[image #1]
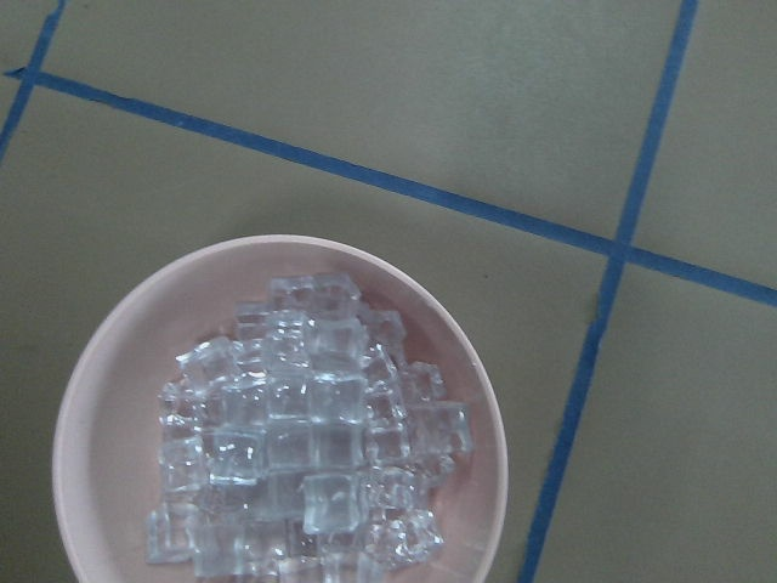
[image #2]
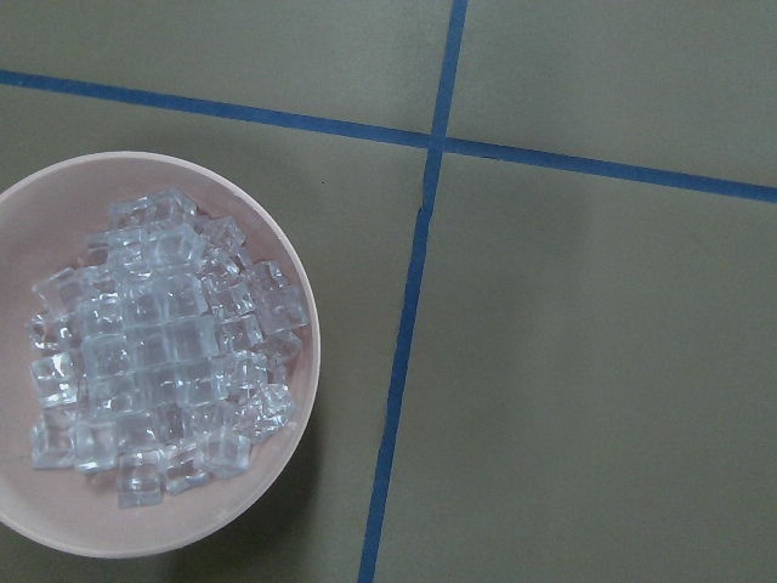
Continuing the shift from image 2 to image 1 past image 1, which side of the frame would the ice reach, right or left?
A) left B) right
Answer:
B
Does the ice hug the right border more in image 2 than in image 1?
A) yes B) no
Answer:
B
